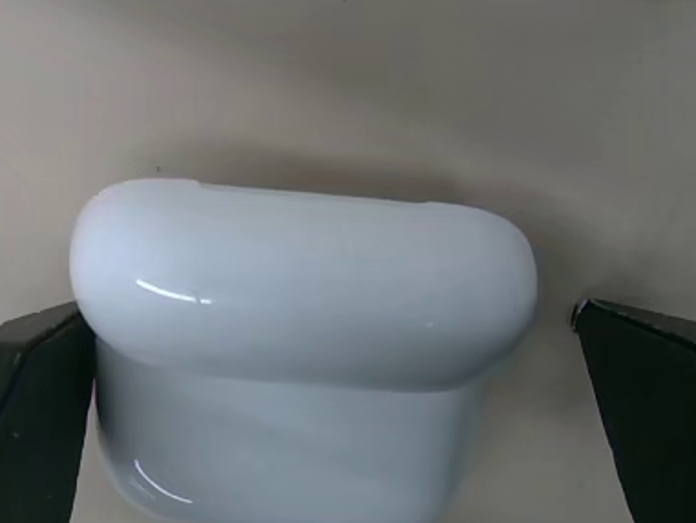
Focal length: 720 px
[INFO] estimated depth of the white case at (304, 348): 77 mm
[INFO] sensor-to-surface at (315, 335) distance: 77 mm
[INFO] the surface at (393, 445) depth from viewpoint: 89 mm
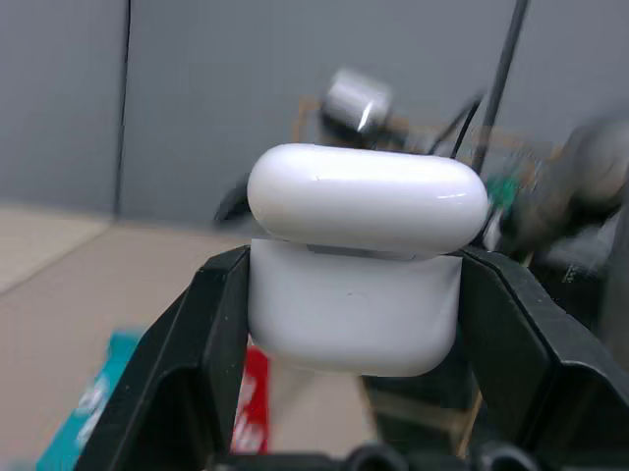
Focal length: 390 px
[INFO] estimated depth of the white case at (356, 260): 89 mm
[INFO] sensor-to-surface at (228, 383) distance: 72 mm
[INFO] the surface at (91, 396) depth from viewpoint: 278 mm
